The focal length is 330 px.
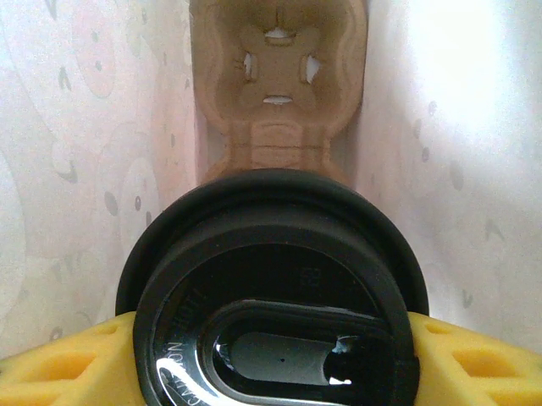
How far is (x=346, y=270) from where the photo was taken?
76 mm

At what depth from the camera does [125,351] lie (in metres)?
0.077

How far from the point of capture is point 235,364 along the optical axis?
3.23 inches

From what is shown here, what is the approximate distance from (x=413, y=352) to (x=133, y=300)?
0.242 feet

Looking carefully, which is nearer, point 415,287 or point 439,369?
point 439,369

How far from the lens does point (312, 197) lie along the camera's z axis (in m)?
0.085

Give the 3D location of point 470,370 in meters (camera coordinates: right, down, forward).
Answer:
(0.042, 0.035, 0.070)

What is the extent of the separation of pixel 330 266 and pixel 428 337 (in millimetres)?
28

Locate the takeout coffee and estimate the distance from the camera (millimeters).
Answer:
[275, 288], 79 millimeters

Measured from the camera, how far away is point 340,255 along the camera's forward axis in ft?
0.241

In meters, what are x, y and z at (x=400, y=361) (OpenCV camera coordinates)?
(0.030, 0.036, 0.077)

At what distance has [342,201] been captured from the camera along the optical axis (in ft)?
0.280

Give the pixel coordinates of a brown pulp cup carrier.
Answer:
[279,76]

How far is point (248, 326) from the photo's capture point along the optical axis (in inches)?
3.11

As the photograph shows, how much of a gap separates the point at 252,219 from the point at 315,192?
0.019 m

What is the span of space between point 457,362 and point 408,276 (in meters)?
0.027

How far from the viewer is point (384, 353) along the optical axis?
78 mm
